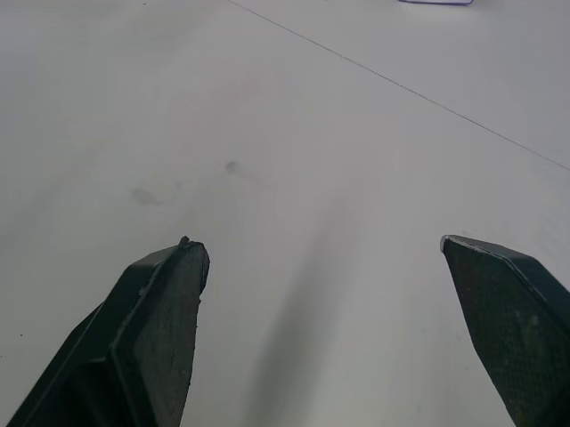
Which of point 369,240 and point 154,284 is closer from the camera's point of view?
point 154,284

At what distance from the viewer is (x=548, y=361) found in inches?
2.40

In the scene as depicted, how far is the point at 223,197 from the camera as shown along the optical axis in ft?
0.643

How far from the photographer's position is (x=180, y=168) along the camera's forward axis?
199mm

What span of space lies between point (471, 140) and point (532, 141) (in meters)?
0.062

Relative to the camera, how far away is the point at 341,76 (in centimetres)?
27.6

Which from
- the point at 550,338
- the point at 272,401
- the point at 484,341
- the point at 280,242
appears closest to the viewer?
the point at 550,338

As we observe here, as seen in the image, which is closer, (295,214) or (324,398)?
(324,398)

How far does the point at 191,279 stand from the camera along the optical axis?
8.6cm

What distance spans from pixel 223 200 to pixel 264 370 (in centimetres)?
8.9

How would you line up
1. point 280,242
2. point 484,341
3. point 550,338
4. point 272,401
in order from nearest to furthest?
point 550,338 < point 484,341 < point 272,401 < point 280,242

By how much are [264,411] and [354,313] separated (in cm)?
6.2

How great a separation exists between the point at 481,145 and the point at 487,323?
0.235 meters

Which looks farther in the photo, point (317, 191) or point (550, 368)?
point (317, 191)

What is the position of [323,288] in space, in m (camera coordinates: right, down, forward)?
(0.020, 0.039, 0.183)

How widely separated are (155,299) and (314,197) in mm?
153

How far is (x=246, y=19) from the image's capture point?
28.3 centimetres

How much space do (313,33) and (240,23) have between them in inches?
2.40

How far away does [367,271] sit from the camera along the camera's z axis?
191mm

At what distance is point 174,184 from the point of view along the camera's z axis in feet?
0.633

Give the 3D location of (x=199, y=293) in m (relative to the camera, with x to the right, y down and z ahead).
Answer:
(-0.023, 0.021, 0.094)

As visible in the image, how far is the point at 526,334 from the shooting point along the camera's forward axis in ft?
0.216

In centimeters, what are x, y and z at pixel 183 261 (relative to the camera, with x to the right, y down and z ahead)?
(-2.3, 1.1, 8.1)
